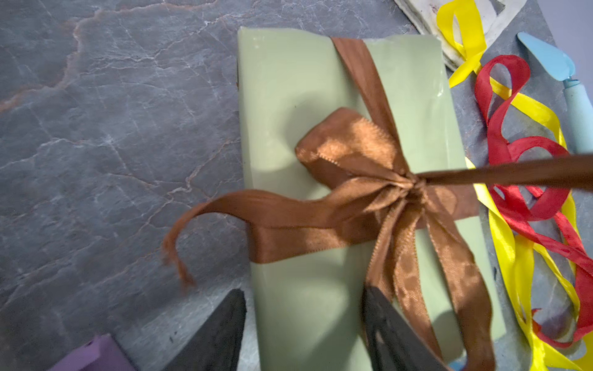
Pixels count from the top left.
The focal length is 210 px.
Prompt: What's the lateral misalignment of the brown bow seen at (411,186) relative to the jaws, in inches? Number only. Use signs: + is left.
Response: -2.1

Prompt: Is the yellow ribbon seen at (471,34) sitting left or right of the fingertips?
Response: right

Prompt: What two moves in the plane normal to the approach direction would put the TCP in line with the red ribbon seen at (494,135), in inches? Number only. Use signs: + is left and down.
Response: -8.7, -1.1

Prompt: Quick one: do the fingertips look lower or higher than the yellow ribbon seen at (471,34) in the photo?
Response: lower

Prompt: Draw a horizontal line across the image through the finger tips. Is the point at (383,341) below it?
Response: yes

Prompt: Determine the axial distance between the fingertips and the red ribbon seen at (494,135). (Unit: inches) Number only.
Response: 6.6

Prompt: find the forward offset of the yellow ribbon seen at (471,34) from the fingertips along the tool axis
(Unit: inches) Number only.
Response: 8.9

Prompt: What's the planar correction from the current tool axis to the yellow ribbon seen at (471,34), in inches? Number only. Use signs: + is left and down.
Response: -7.9, -4.8

